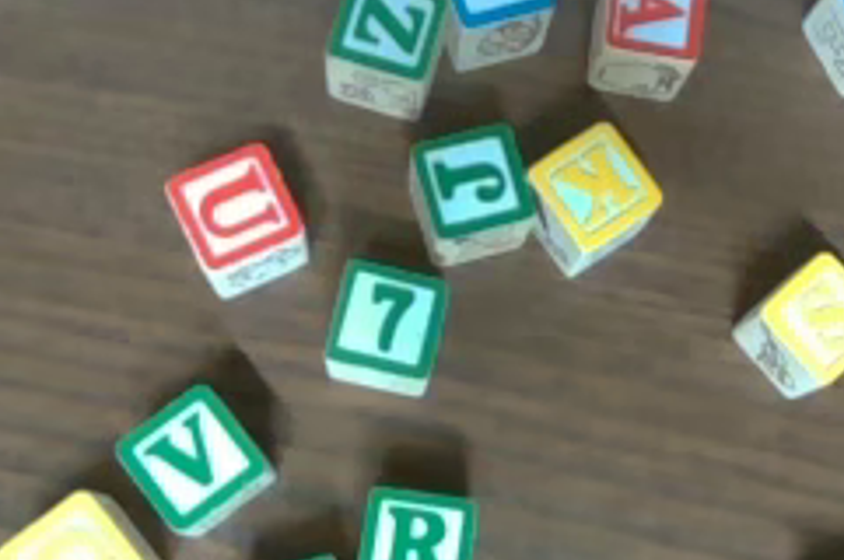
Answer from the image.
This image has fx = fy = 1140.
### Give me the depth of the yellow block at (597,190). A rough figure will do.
Approximately 332 mm.

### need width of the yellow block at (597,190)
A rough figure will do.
Approximately 31 mm.

